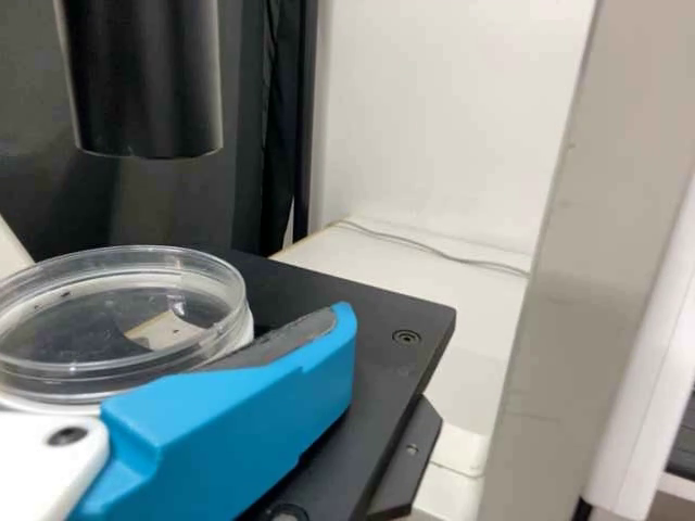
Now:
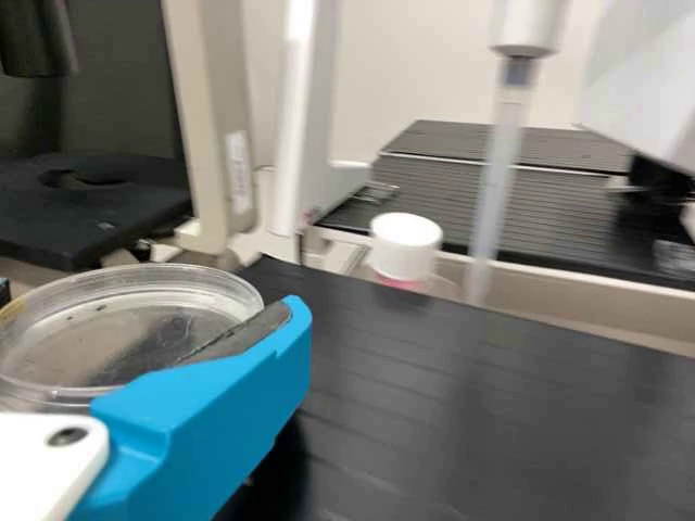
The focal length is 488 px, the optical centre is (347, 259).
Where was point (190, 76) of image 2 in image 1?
[686, 149]
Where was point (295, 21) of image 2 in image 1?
out of view
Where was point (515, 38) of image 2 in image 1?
out of view
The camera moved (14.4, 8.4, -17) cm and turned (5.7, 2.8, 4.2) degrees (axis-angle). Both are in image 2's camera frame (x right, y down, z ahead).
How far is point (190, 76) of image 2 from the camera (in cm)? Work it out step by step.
In image 1: (686, 149)
Lens distortion: small
With the camera's turn undone = (686, 149) rotated by (-5.7, -2.8, -4.2) degrees = (639, 179)
Parallax in x = 639 - 190 = 449 px
Pixels from centre = 639 - 347 = 292 px
Depth = (focal length × move right - pixels from centre × move ahead) / parallax = (488 × 14.4 - 292 × (-17)) / 449 = (7027.2 - (-4964)) / 449 = 11991.2 / 449 = 26.7 cm
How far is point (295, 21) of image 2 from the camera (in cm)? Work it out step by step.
In image 1: out of view, so can't triangulate
Estimated depth ≈ 30.8 cm
